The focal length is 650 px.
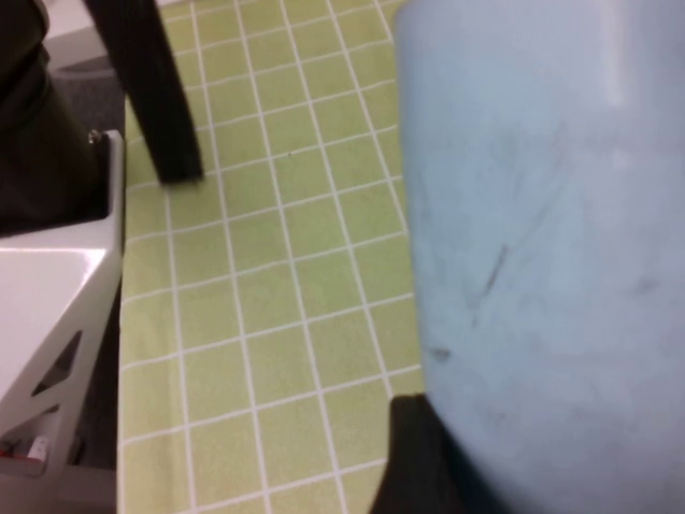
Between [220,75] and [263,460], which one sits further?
[220,75]

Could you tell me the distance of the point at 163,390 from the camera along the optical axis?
1.273ft

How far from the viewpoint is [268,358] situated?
0.39 m

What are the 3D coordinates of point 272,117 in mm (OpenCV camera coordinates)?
(-55, -109, 511)

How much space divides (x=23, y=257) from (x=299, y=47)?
275 millimetres

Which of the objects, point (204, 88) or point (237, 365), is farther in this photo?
point (204, 88)

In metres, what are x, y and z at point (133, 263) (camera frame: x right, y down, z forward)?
(-0.144, 0.005, 0.448)

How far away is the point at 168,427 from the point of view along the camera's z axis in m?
0.37

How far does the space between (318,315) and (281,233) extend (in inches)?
2.85

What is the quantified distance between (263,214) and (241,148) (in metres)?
0.07

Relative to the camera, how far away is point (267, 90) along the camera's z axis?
529 mm

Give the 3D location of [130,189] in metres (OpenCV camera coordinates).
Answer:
(-0.158, -0.050, 0.487)

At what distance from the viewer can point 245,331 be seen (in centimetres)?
40.5

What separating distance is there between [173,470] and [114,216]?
20.0cm

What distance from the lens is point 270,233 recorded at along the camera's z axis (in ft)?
1.47

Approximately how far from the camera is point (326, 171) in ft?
1.55

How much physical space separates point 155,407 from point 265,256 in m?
0.12

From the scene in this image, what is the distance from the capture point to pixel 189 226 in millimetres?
460

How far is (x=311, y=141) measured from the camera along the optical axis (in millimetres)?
492

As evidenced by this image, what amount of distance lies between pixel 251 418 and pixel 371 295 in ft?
0.35

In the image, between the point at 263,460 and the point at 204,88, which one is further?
the point at 204,88
